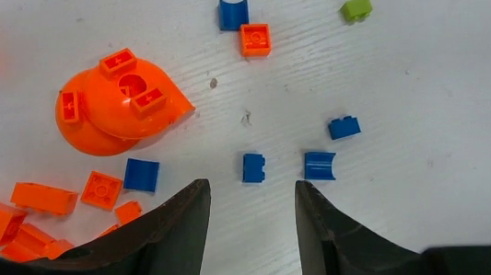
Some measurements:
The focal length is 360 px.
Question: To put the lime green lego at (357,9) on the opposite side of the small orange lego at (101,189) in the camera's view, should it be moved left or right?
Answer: left

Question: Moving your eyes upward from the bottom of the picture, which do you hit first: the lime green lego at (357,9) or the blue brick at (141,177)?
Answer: the blue brick

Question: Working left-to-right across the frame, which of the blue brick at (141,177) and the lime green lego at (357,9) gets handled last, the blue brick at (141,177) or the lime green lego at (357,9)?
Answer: the lime green lego

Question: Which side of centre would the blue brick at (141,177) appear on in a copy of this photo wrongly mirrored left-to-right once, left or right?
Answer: right

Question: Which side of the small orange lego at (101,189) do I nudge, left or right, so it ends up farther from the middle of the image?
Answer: right

